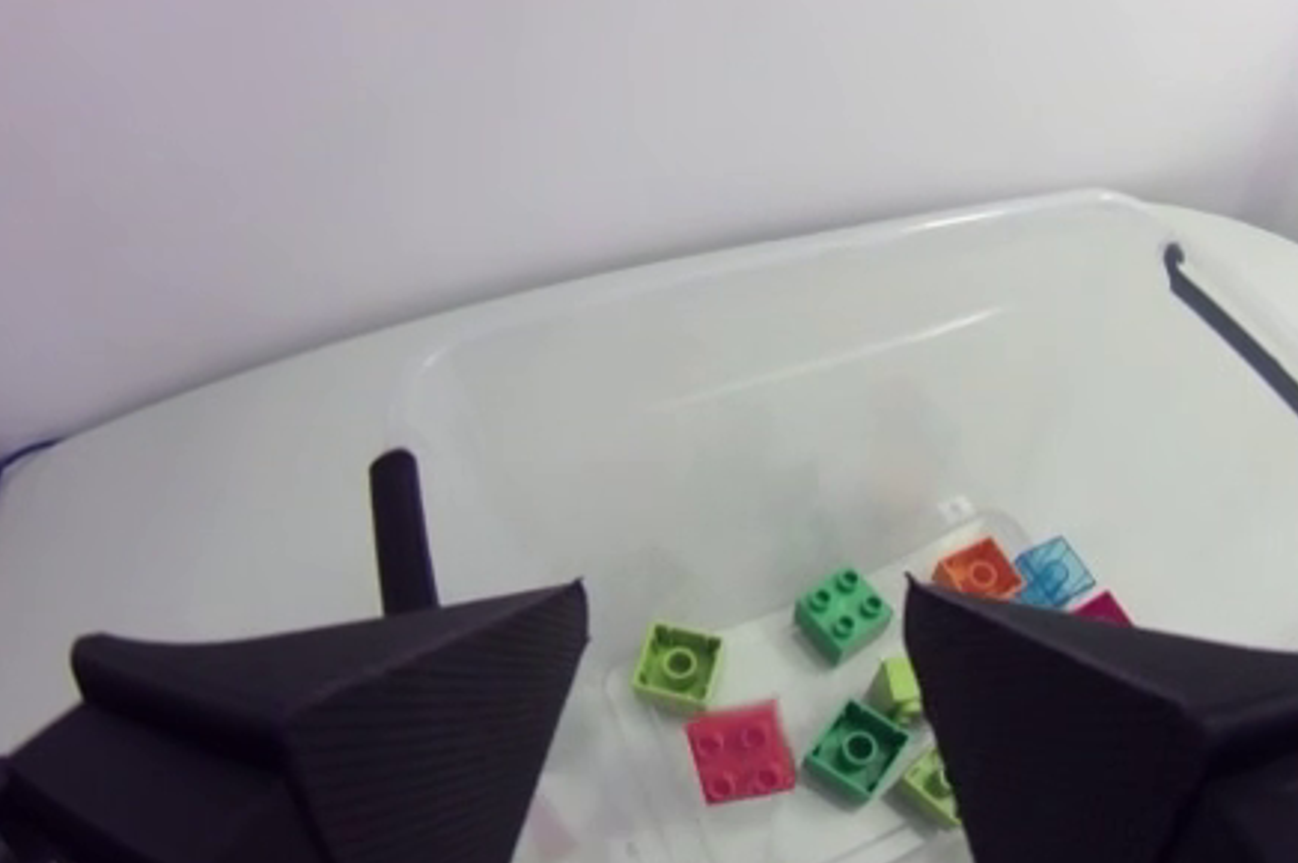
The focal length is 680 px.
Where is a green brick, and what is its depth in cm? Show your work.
Location: (843, 614)
Endpoints: (808, 639), (876, 590)
Size in pixels = sqrt((876 - 808)^2 + (639 - 590)^2) = 84 px
Physical size: about 3.6 cm
Depth = focal length * physical size / size in pixels = 680 * 3.6 / 84 = 29.1 cm
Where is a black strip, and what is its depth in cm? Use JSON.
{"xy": [1266, 367], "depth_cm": 19.5}
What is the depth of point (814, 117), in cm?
46.0
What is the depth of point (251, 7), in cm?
25.5
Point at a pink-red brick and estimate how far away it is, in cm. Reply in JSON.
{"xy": [739, 748], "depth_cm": 23.9}
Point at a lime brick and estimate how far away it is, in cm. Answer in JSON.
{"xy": [683, 656], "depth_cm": 26.7}
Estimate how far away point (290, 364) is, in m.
0.419
